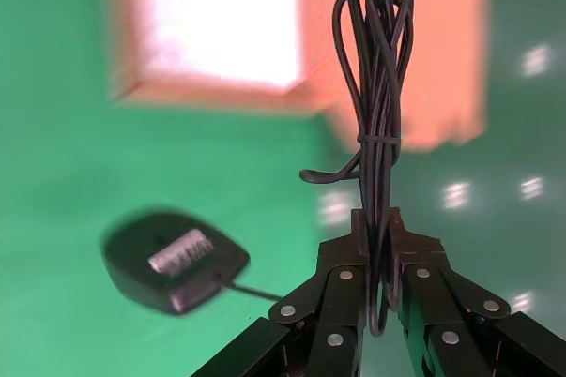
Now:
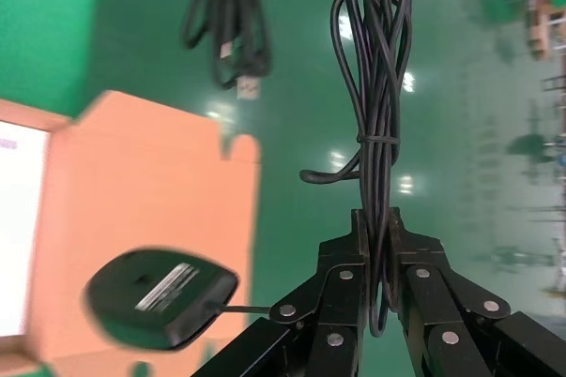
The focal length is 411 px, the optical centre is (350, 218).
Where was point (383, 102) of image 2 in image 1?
moved
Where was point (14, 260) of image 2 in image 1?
[276, 39]
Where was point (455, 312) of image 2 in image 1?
on the gripper
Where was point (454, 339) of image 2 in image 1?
on the gripper
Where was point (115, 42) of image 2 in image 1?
out of view
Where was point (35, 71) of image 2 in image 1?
out of view
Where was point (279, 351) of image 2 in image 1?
on the gripper
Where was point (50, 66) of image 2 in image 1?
out of view
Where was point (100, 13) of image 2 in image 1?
out of view
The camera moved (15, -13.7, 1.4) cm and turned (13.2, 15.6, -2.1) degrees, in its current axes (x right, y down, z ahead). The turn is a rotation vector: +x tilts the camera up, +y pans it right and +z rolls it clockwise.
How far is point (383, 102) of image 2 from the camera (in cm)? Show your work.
In image 1: it moved, so can't triangulate
Estimated depth ≈ 13.6 cm
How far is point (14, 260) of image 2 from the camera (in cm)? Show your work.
In image 1: (276, 39)
Lens distortion: small
Without the rotation = (276, 39) rotated by (-13.2, -15.6, 2.1) degrees = (167, 129)
Parallax in x = 167 - 14 = 153 px
Pixels from centre = 167 - 350 = -183 px
Depth = (focal length * move right - pixels from centre * move ahead) / parallax = (411 * 15 - (-183) * 1.4) / 153 = (6165 - (-256.2)) / 153 = 6421.2 / 153 = 42.0 cm
